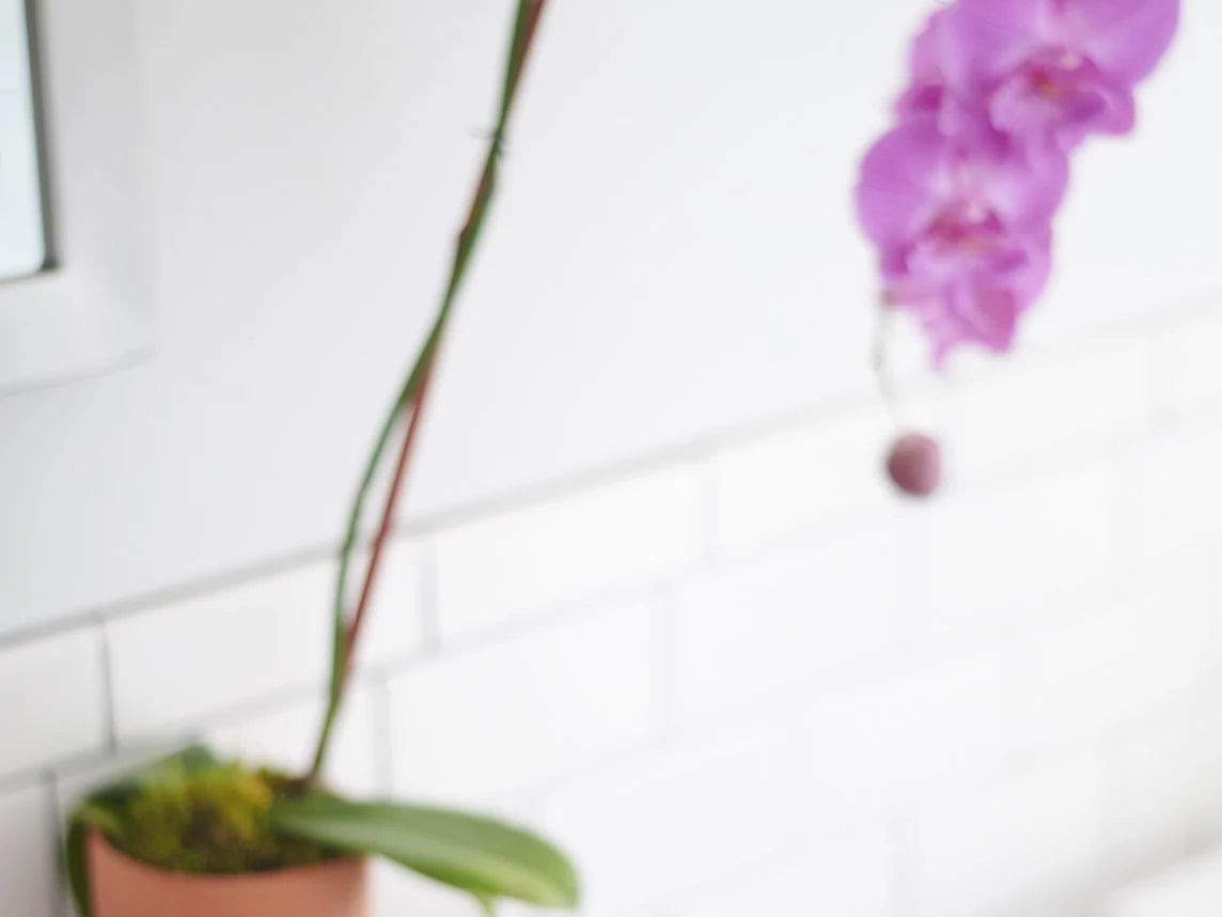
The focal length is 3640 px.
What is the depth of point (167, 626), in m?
1.458
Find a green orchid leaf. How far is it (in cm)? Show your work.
Pixel: (438, 848)
Edges: (273, 806), (576, 882)
Apparent size = sqrt((576 - 273)^2 + (882 - 806)^2) = 312 px
True size ≈ 11.8 cm
Distance = focal length * true size / apparent size = 3640 * 11.8 / 312 = 137.7 cm
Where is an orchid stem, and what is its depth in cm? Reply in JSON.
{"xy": [484, 195], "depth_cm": 130.8}
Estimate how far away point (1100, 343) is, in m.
1.849
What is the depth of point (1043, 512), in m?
1.848
